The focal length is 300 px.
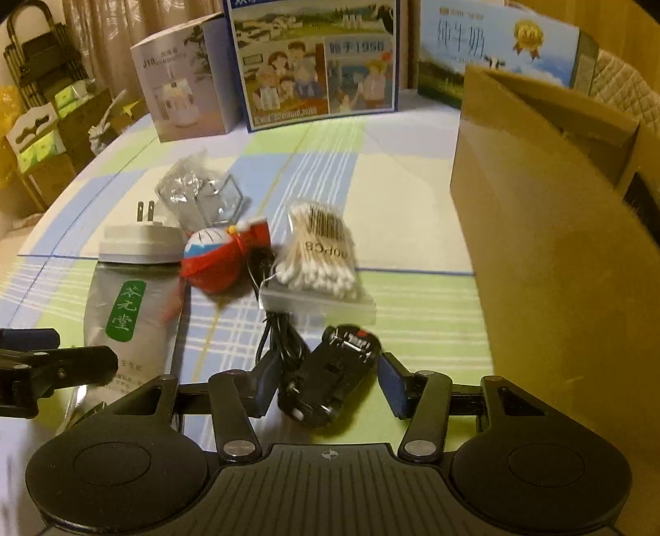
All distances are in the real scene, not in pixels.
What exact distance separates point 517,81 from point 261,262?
24.9 centimetres

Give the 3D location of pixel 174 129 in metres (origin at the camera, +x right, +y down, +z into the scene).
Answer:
(-0.243, -0.246, 0.401)

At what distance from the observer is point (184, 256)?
0.200 meters

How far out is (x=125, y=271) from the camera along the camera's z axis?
0.199m

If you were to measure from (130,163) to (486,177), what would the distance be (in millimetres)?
490

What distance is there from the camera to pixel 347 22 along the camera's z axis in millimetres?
291

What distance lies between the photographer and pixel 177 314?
0.199m

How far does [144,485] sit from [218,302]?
184 mm

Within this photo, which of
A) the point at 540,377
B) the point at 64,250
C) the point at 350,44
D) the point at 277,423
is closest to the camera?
the point at 540,377

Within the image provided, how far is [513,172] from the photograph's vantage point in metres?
0.132

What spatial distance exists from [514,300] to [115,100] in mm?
1326

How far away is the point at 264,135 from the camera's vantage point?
0.384 m

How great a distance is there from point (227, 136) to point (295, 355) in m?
0.376

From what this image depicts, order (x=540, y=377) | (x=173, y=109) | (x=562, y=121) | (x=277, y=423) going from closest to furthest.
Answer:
1. (x=540, y=377)
2. (x=277, y=423)
3. (x=562, y=121)
4. (x=173, y=109)

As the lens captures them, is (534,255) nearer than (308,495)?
No

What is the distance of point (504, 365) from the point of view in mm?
149

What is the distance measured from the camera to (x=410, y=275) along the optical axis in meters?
0.220

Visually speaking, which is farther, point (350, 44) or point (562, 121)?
point (350, 44)

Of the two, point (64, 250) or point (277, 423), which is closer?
point (277, 423)

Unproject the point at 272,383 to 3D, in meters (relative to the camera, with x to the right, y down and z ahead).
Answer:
(-0.023, 0.040, 0.121)

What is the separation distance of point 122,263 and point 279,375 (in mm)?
162

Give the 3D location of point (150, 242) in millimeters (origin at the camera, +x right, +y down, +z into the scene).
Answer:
(-133, -32, 203)

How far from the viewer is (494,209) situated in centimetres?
16.7
